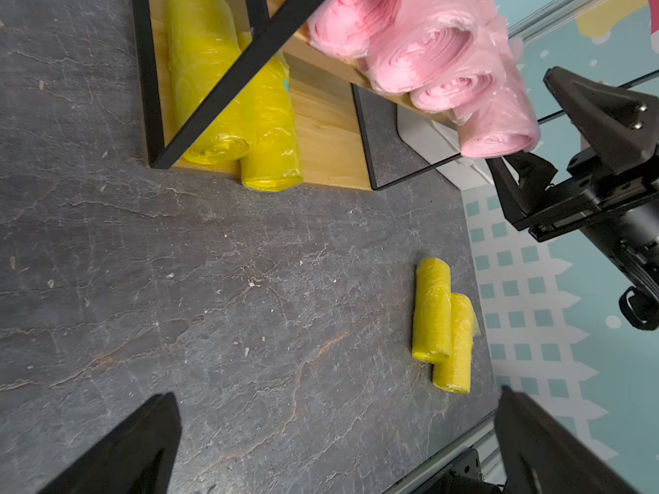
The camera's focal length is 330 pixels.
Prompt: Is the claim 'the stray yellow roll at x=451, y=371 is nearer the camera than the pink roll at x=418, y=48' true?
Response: No

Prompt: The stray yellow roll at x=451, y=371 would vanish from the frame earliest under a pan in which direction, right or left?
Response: Left

